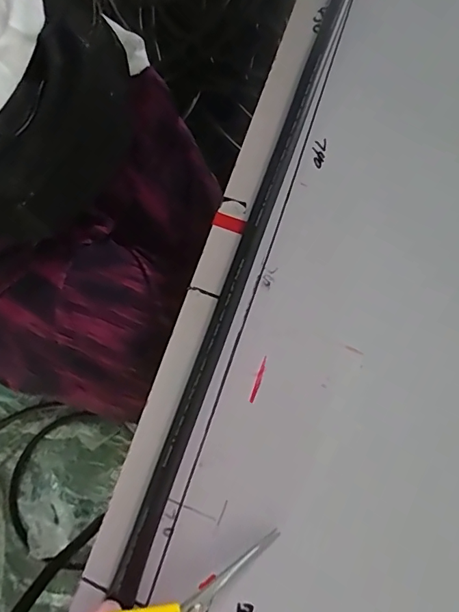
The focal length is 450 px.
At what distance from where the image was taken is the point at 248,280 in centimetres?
31.0

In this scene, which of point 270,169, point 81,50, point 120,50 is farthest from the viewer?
point 120,50

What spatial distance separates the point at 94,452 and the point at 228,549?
779mm

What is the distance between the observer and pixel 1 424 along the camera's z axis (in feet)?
3.41

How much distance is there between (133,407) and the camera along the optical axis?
413 mm

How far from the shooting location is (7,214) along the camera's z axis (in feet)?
1.12

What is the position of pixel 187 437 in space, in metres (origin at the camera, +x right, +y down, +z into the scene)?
(-0.026, 0.081, 0.313)

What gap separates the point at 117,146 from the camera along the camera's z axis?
40.8cm

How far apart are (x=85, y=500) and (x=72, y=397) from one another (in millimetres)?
693

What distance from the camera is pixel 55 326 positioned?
401mm

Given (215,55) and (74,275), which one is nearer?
(74,275)

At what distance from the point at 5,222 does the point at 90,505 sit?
0.82 meters

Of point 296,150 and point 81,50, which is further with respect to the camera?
point 81,50

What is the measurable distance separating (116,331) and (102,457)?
70.7 cm

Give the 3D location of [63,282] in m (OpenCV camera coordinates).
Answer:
(-0.144, -0.024, 0.405)

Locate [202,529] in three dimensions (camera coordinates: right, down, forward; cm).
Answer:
(-1.5, 13.5, 31.2)

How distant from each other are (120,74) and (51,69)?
0.256ft

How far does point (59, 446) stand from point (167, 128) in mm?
807

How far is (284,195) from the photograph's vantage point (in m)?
0.31

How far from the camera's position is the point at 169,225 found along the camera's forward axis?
0.45 meters

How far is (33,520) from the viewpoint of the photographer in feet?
3.17

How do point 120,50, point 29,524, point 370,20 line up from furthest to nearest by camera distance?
point 29,524 → point 370,20 → point 120,50

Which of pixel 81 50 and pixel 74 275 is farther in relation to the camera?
pixel 74 275
